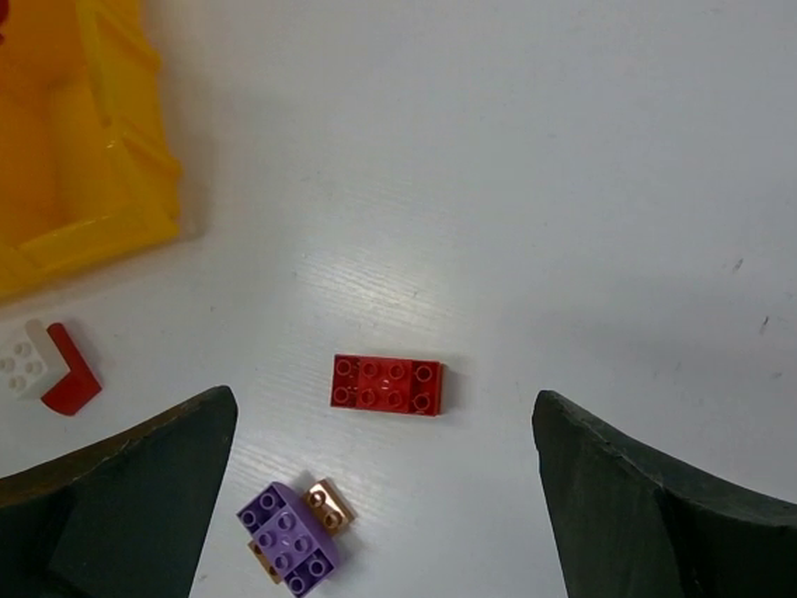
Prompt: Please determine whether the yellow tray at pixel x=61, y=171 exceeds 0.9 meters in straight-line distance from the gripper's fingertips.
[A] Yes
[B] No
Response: [B] No

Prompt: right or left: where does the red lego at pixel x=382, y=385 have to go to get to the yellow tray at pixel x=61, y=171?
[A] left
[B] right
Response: [A] left

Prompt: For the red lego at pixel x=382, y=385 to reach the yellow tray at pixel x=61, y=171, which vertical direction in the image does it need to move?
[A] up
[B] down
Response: [A] up

